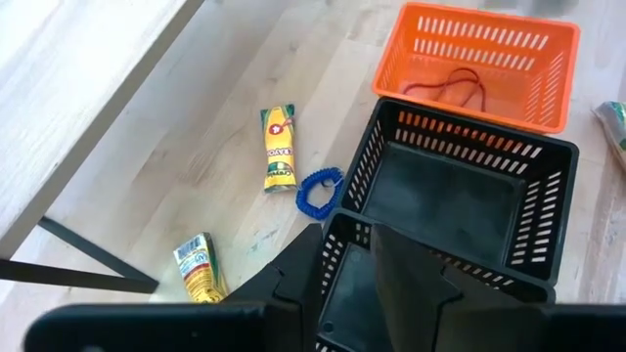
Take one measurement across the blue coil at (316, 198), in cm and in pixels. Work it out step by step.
Actual size ≈ 5.1 cm
Edge pixels: (309, 215), (330, 168)
Size in the image = √((330 - 309)² + (215 - 168)²) = 51 px
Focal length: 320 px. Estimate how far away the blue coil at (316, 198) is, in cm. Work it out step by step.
Depth = focal length · actual size / size in the image = 320 · 5.1 / 51 = 32.0 cm
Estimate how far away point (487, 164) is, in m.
0.285
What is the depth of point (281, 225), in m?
0.303
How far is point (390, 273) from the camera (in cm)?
8.4
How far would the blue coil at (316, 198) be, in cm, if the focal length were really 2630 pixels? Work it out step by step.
Depth = focal length · actual size / size in the image = 2630 · 5.1 / 51 = 263.0 cm
